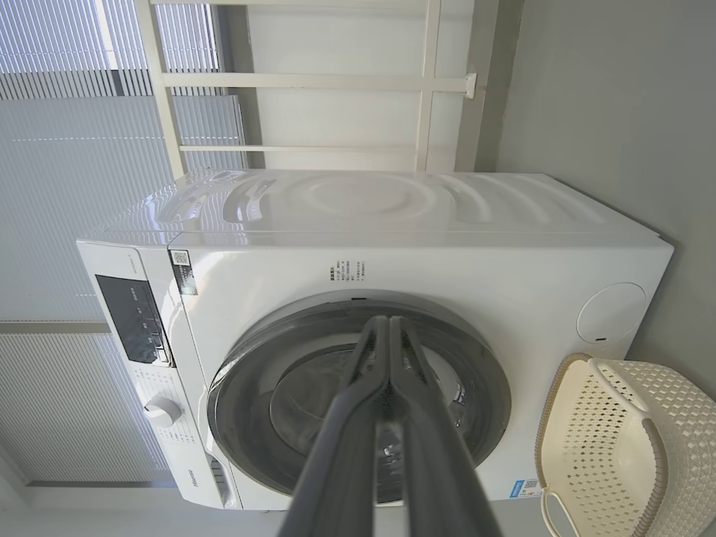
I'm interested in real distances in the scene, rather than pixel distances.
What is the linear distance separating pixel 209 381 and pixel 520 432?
52.0 cm

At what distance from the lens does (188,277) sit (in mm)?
473

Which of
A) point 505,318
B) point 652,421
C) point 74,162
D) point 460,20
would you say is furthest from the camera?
point 74,162

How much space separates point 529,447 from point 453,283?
1.285ft

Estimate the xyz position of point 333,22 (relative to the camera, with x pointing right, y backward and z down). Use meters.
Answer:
(-0.073, -1.066, -0.723)

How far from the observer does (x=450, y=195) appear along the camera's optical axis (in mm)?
606

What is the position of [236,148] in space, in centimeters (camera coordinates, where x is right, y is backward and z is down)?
(-38.4, -117.5, -37.9)

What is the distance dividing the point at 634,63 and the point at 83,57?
145.3 centimetres

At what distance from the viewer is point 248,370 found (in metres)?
0.497

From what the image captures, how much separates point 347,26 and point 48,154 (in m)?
1.087

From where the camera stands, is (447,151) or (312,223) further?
(447,151)

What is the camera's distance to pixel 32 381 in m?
1.719

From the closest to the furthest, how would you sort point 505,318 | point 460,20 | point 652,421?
point 652,421, point 505,318, point 460,20

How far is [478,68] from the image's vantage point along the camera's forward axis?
1.071m

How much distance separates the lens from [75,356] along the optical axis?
1.649 meters

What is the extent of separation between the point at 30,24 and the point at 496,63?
139.3cm

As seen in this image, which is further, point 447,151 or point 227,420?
point 447,151

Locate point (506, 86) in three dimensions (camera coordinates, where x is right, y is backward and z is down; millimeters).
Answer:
(435, -1036, -530)

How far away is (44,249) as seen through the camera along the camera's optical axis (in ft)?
4.619

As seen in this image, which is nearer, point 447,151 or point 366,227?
point 366,227

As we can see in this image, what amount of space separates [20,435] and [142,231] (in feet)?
7.253

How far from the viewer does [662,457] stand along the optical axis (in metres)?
0.340

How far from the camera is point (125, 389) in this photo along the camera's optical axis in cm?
173.8
